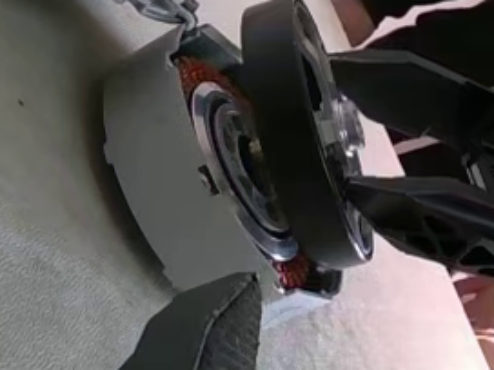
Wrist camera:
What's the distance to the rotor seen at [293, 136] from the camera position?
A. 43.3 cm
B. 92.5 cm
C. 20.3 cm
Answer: C.
